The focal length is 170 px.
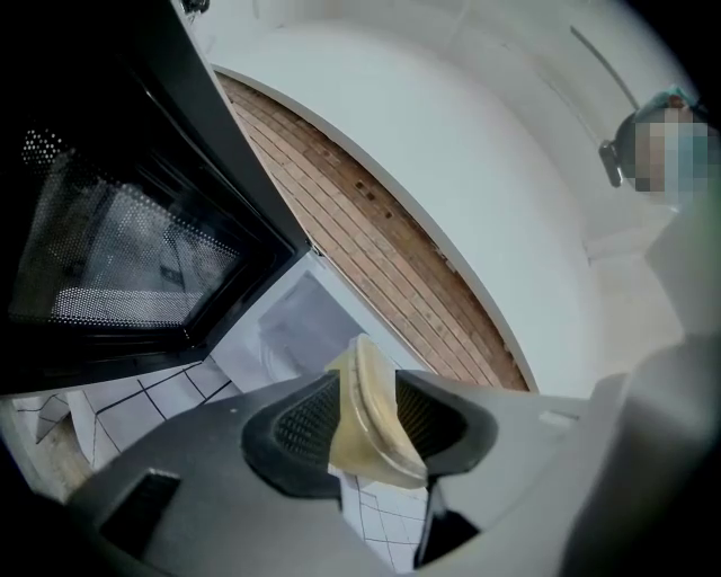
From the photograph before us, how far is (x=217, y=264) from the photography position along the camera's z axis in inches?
4.97

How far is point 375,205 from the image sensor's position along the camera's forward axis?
0.713 metres

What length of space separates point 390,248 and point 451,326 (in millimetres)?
457

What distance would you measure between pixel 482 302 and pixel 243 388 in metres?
0.887

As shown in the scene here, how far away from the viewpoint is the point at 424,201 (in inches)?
22.95

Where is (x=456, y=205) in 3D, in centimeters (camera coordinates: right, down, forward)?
(37.5, -32.3, 58.8)

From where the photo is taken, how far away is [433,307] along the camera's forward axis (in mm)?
721

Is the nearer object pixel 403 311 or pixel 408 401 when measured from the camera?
pixel 408 401

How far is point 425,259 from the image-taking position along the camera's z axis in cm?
72.8

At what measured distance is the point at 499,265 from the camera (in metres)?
0.611

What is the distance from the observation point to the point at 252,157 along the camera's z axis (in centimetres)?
7.1

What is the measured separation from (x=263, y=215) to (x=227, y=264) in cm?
6.7

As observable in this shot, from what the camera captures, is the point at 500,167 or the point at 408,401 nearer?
the point at 408,401

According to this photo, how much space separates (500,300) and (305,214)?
3.006 ft

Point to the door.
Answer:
[124,237]

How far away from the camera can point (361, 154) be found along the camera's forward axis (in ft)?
1.998

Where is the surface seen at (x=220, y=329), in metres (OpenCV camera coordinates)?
(-0.181, 0.055, 0.176)

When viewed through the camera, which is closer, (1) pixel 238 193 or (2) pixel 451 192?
(1) pixel 238 193
